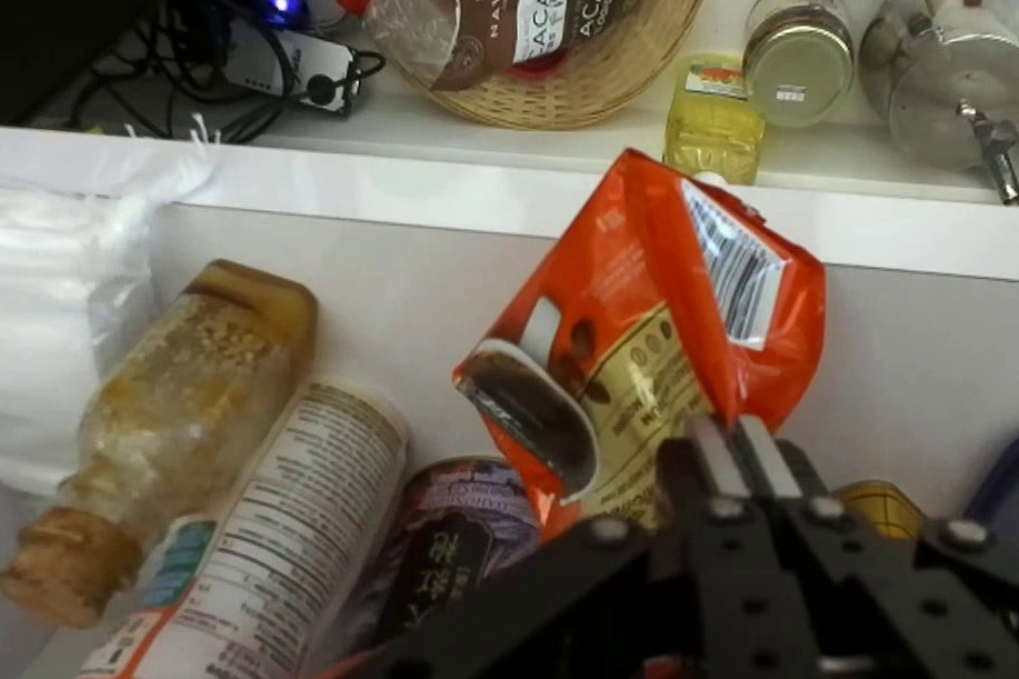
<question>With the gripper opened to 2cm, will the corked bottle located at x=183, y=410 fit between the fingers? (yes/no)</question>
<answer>No.</answer>
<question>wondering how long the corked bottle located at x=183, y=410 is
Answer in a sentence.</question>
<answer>At its longest, the corked bottle located at x=183, y=410 measures roughly 11.8cm.</answer>
